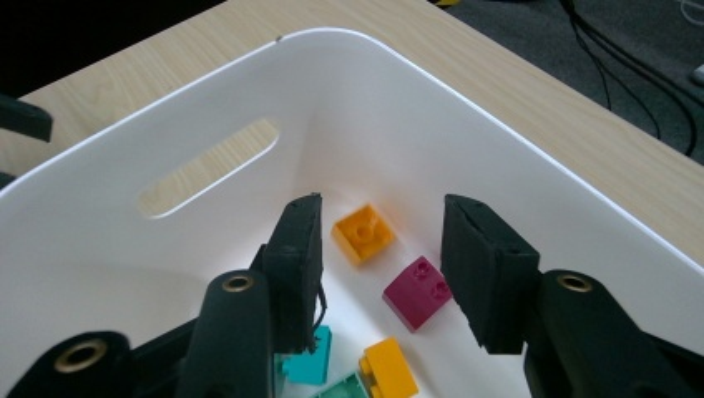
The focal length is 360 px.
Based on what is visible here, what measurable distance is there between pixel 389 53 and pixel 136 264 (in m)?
0.169

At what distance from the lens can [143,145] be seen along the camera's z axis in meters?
0.154

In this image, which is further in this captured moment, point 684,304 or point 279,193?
point 279,193

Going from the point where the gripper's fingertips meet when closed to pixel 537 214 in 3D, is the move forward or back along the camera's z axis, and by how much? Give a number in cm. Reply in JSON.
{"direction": "forward", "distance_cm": 3.6}

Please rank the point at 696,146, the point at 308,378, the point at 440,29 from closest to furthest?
the point at 308,378
the point at 440,29
the point at 696,146

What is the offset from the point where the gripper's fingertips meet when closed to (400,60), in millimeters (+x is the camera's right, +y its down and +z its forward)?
(13, -67, 45)

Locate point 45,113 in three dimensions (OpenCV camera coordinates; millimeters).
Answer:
(-212, -59, 248)

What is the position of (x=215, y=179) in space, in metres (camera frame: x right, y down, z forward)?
(-0.115, -0.016, 0.305)

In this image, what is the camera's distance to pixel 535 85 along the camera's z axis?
1.160ft

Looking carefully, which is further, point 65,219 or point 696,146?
point 696,146

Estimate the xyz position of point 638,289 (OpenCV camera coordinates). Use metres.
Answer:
(0.103, 0.033, 0.129)

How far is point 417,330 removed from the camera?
0.237m

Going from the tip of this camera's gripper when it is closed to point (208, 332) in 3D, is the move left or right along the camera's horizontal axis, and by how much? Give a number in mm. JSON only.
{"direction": "left", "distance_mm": 31}

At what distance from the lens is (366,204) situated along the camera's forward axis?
0.262m

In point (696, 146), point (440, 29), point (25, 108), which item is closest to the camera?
point (25, 108)

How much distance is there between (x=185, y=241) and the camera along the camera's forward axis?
0.695 ft

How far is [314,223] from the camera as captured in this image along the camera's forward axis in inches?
3.34

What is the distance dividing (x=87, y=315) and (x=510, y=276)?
7.06 inches

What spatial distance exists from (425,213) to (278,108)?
4.15 inches

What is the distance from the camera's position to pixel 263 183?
22.7 cm

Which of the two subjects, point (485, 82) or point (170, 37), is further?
point (170, 37)

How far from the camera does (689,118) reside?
45.45 inches

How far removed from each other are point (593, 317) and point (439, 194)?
14.1 cm

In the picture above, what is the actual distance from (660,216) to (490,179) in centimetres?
21.9

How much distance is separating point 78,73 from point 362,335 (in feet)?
1.293

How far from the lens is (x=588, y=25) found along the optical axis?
1362mm

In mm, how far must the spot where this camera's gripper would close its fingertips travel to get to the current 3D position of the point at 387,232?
145
